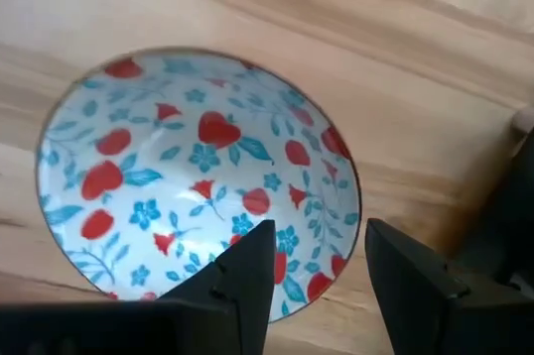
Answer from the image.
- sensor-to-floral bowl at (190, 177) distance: 7 inches
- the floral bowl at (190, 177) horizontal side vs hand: left
